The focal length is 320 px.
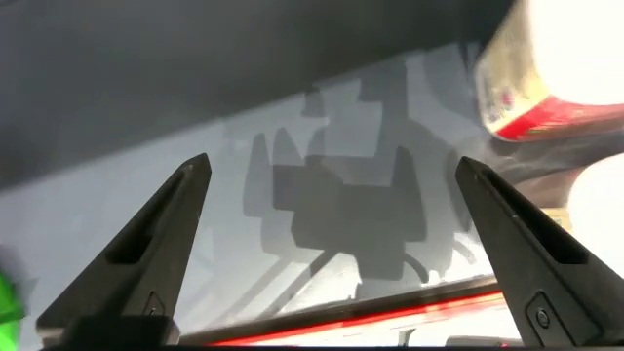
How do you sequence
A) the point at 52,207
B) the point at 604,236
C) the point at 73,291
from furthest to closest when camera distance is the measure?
the point at 52,207
the point at 604,236
the point at 73,291

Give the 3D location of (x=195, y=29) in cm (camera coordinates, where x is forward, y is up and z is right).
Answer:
(23.1, 10.9, -8.6)

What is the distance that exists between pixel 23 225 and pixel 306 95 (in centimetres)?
23.6

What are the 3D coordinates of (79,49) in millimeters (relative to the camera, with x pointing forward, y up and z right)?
(250, 104, -186)

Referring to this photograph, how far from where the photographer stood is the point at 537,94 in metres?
0.12

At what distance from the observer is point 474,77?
7.50 inches

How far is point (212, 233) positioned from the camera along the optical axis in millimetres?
208

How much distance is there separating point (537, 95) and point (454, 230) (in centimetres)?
8.7

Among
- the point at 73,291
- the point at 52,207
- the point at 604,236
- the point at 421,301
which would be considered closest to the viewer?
the point at 73,291

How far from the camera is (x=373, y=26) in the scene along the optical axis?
205mm

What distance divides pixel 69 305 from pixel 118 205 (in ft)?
0.59

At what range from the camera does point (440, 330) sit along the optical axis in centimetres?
18.5

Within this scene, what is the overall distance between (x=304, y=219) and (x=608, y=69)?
5.91 inches

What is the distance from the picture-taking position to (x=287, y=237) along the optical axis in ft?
0.65

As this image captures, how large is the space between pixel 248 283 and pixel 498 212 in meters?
0.15

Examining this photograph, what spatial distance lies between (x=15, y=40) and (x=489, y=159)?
37.4cm

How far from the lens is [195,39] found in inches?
9.05

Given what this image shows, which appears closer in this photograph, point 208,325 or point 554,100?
point 554,100

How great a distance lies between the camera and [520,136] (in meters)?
0.17

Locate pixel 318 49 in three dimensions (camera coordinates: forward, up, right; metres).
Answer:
(0.210, 0.086, 0.003)

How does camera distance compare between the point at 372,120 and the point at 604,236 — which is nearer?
the point at 604,236

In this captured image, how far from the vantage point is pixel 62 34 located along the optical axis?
25.5 cm
